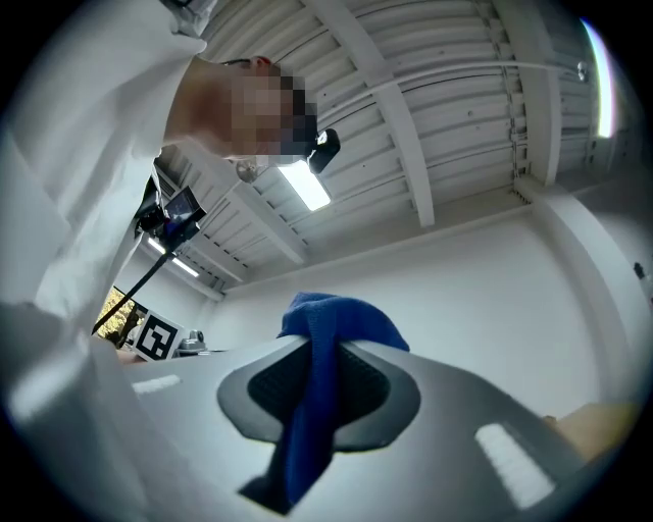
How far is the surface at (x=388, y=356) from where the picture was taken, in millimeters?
66 mm
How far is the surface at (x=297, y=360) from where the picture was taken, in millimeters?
81 mm
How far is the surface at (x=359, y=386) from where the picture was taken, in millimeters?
72 mm
